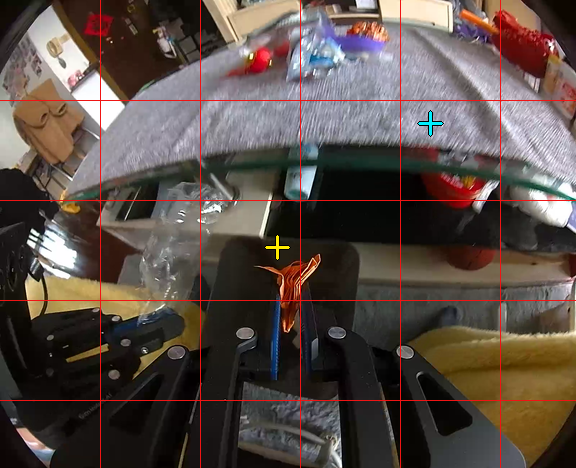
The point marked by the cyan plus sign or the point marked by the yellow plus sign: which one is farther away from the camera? point marked by the yellow plus sign
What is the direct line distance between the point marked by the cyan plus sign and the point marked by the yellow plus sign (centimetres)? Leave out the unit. 23.8
